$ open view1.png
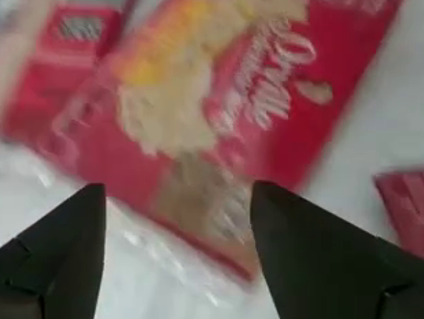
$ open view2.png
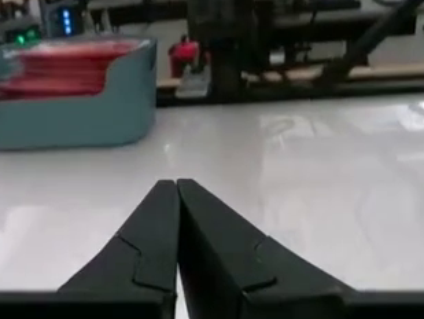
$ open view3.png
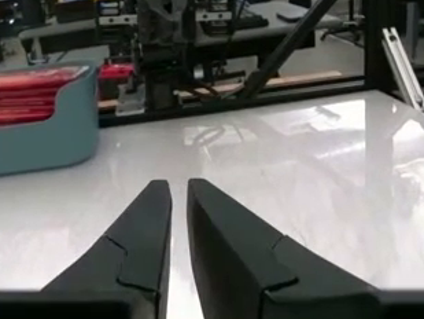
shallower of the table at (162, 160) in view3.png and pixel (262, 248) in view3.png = Pixel (262, 248) in view3.png.
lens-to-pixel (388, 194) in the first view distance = 154 millimeters.
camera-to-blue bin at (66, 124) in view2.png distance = 545 millimeters.
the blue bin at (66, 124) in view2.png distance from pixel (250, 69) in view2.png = 320 millimeters.
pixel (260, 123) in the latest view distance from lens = 692 millimeters.
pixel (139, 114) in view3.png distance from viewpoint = 737 millimeters.
